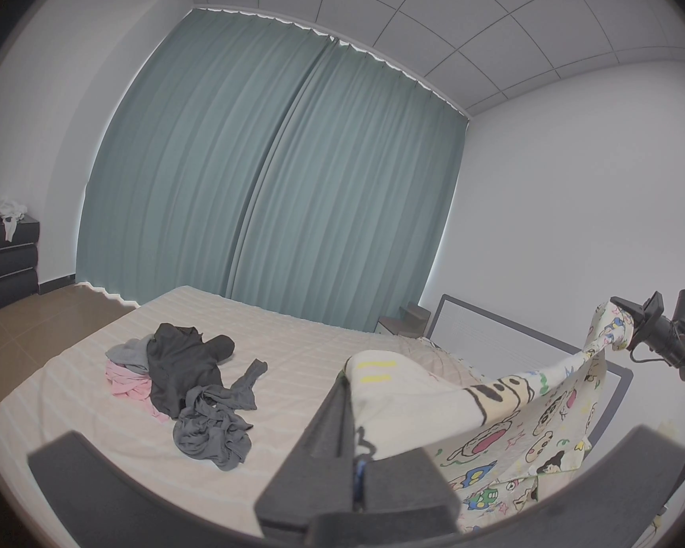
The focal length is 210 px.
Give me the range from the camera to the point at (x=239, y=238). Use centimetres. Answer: 142
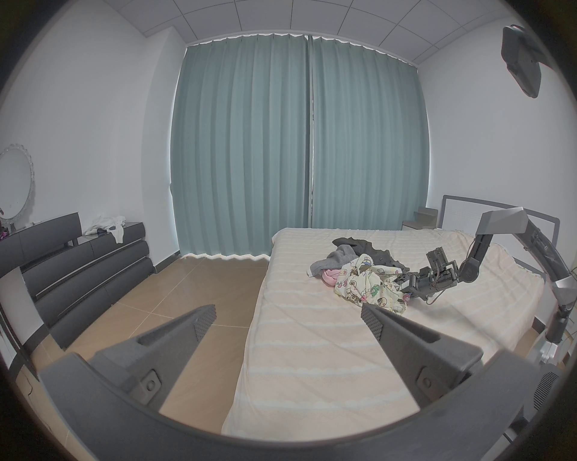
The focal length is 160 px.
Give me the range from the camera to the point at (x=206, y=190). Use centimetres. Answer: 161
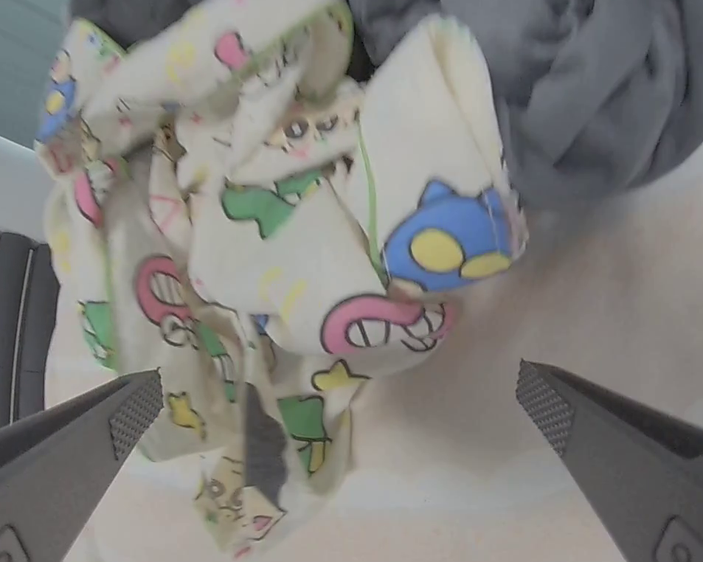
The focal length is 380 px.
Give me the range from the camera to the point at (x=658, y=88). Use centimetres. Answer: 8
